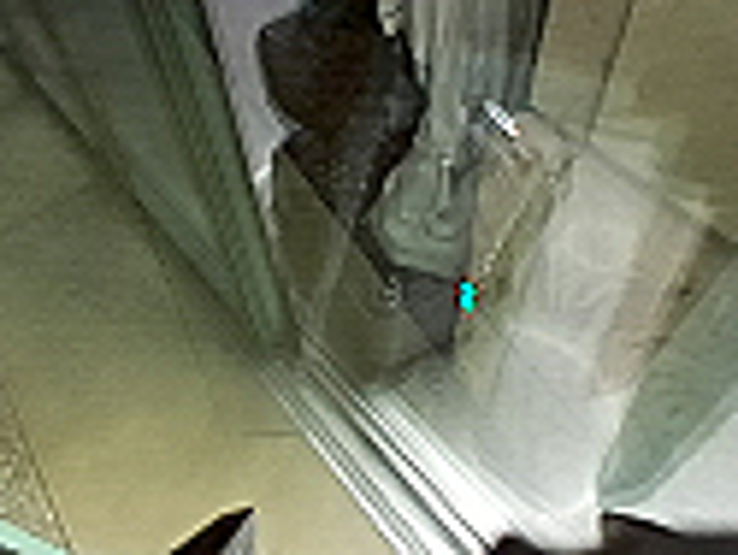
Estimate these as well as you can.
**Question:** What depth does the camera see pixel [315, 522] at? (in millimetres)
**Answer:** 1120 mm.

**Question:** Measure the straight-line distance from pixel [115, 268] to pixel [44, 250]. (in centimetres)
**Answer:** 26.2 cm.

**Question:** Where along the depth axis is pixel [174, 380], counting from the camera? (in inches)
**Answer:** 52.3 in.

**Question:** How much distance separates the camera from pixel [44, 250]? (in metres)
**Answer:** 1.609 m.

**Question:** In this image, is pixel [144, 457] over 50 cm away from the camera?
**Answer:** Yes.

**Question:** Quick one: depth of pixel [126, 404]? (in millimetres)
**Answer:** 1310 mm.

